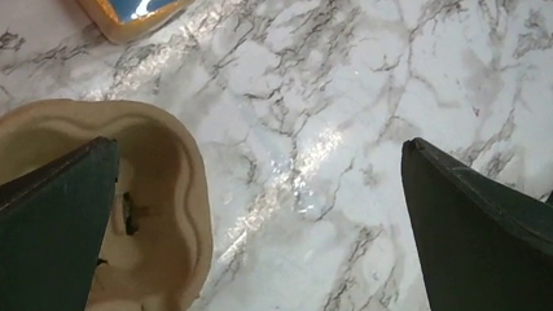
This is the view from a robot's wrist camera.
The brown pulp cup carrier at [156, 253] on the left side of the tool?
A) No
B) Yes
B)
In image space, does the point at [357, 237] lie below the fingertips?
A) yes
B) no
A)
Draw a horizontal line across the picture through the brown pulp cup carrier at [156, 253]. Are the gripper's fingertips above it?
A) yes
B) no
A)
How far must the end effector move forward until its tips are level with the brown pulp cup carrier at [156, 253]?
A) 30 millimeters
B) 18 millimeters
B)
